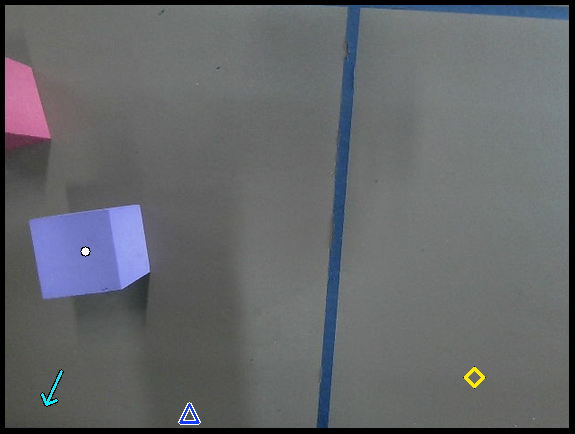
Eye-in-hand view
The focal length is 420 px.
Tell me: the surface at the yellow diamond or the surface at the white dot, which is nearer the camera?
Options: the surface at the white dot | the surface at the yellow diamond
the surface at the white dot
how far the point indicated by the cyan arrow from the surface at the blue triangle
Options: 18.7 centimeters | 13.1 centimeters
13.1 centimeters
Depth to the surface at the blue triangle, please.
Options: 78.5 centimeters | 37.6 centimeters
37.6 centimeters
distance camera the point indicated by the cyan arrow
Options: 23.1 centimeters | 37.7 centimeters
37.7 centimeters
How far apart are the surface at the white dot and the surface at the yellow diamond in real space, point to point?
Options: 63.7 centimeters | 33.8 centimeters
33.8 centimeters
